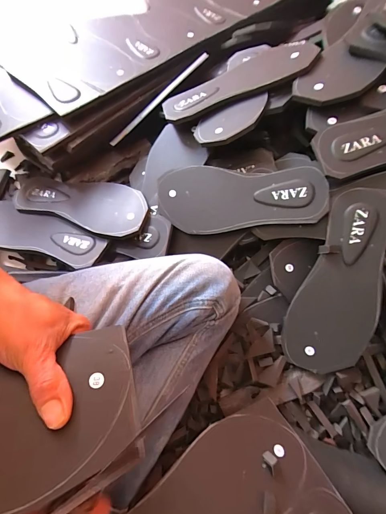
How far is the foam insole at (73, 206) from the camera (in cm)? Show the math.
Endpoints: (15, 191), (145, 218)
Actual span ≈ 22.7 cm
Span in the image = √((145 - 15)² + (218 - 191)²) = 133 px
Focal length ≈ 290 px
Distance from the camera = focal length · actual span / span in the image = 290 · 22.7 / 133 = 49.5 cm
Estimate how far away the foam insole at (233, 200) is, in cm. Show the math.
Endpoints: (157, 200), (329, 200)
Actual span ≈ 25.3 cm
Span in the image = 329 - 157 = 172 px
Distance from the camera = focal length · actual span / span in the image = 290 · 25.3 / 172 = 42.7 cm
